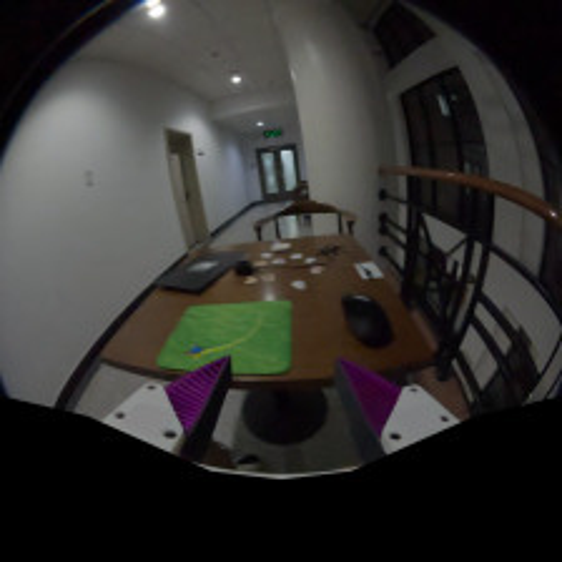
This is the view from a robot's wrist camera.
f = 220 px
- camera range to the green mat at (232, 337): 0.40 m
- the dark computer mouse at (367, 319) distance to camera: 0.33 m
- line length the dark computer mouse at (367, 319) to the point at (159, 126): 3.16 m
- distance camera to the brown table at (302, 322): 0.42 m
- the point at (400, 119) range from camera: 3.56 m
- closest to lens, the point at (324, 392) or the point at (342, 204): the point at (324, 392)
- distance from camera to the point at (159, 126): 1.97 m
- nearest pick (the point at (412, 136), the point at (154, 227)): the point at (154, 227)
